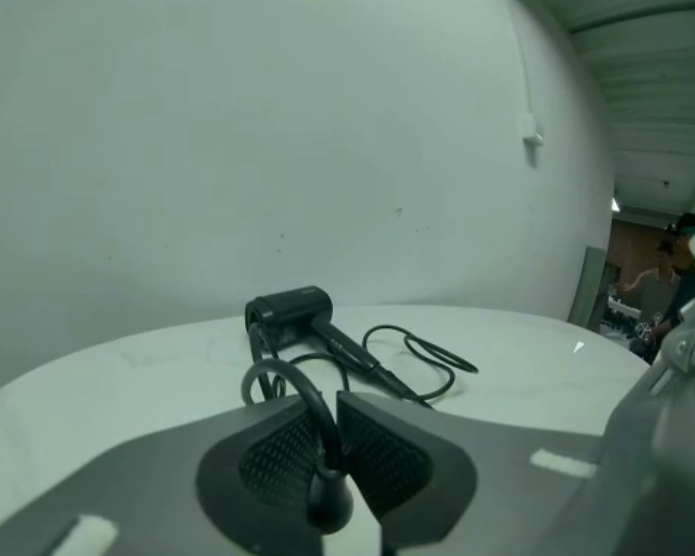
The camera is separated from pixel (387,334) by 354 millimeters.
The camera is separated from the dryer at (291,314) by 280 millimeters.
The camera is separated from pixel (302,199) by 385 millimeters.
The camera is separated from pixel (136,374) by 179 millimeters.
